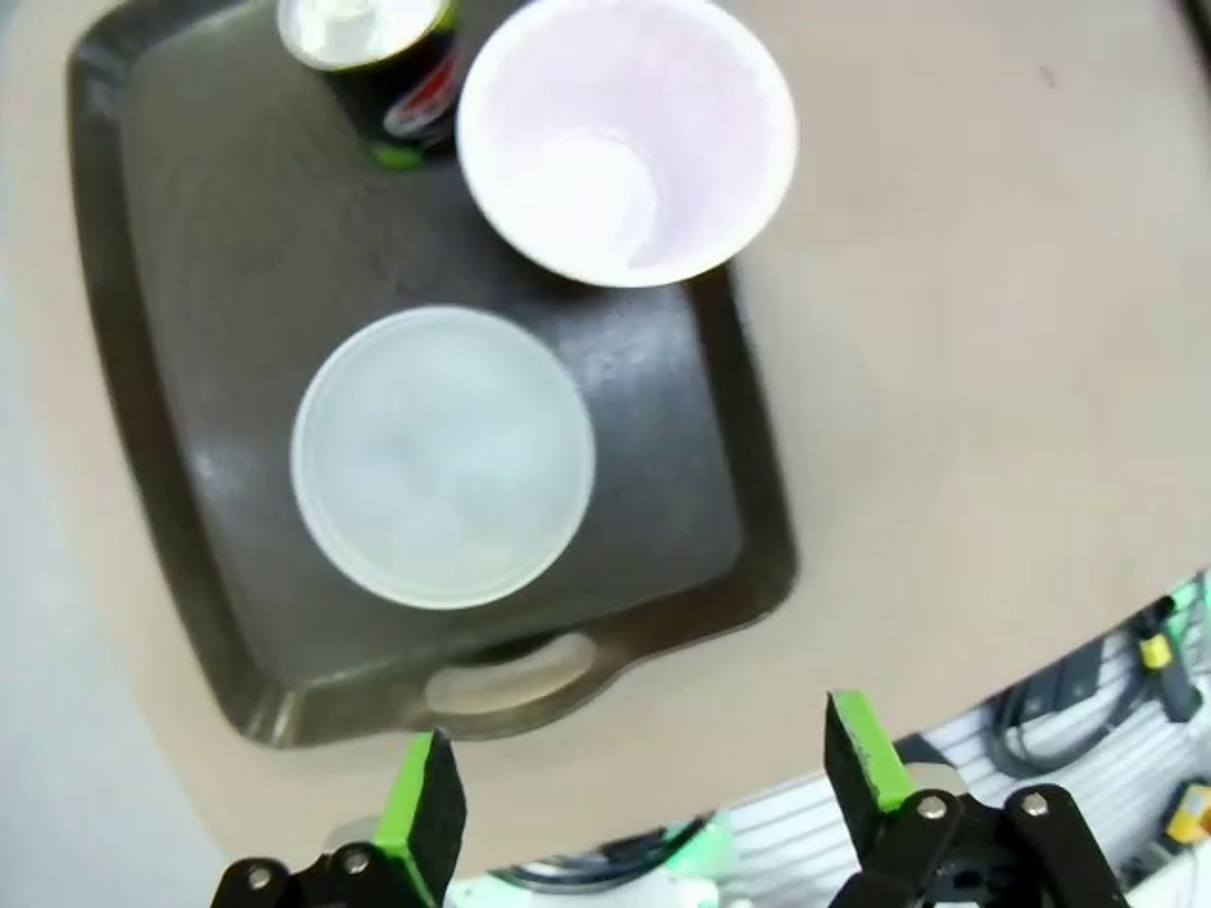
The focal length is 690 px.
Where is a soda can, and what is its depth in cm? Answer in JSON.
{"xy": [388, 57], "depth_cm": 15.3}
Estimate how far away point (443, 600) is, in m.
0.300
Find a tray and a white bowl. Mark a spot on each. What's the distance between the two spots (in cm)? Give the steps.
Tray: pixel (246, 235), depth ≈ 26.2 cm
White bowl: pixel (443, 439), depth ≈ 29.2 cm
Difference in the image plane ≈ 12.4 cm
Depth difference = 29.2 − 26.2 = 3.0 cm
Distance = √(difference in the image plane² + depth difference²) = √(12.4² + 3.0²) = 12.8 cm
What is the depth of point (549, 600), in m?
0.316
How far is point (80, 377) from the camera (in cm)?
25.8
